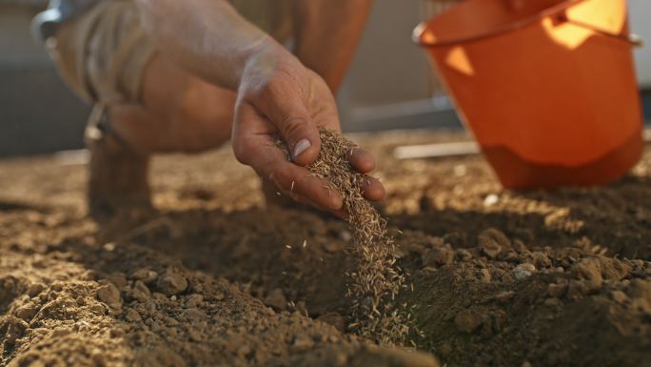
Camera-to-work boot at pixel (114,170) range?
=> Roughly 1.5 meters.
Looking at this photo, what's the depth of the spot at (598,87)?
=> That's 1.3 meters.
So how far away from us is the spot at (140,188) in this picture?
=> 1.5 meters or so.
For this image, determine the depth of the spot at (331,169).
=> About 1.0 meters from the camera.
